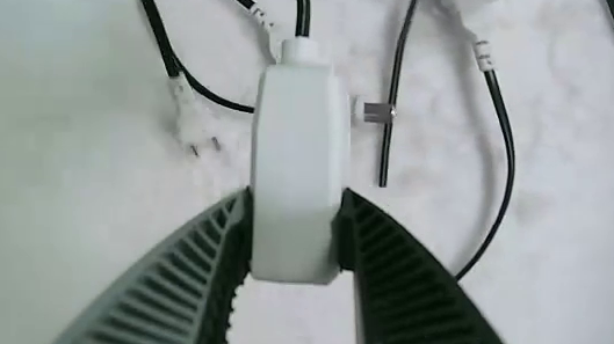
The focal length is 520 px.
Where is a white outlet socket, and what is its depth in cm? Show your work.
Position in the image: (295, 167)
Edge pixels: (294, 283), (305, 38)
Span in the image = sqrt((305 - 294)^2 + (283 - 38)^2) = 245 px
Physical span: about 6.0 cm
Depth = focal length * physical span / span in the image = 520 * 6.0 / 245 = 12.7 cm
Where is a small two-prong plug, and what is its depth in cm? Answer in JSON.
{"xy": [194, 125], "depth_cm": 28.0}
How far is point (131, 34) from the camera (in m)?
0.280
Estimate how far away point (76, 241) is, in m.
0.292
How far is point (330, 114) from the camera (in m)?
0.125
